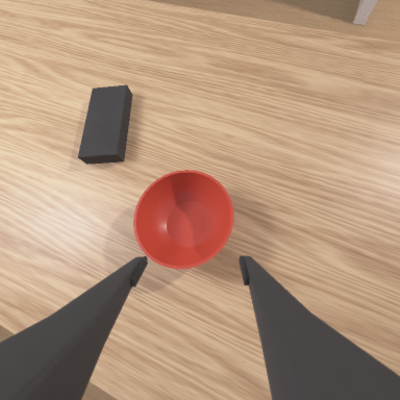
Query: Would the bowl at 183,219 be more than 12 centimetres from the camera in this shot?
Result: Yep
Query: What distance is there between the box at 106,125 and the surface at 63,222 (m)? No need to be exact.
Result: 0.15
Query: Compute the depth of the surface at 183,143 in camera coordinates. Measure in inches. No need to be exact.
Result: 12
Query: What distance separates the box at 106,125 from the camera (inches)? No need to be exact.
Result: 13
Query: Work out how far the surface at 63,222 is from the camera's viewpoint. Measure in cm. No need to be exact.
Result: 30
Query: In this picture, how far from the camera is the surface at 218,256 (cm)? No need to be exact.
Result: 25
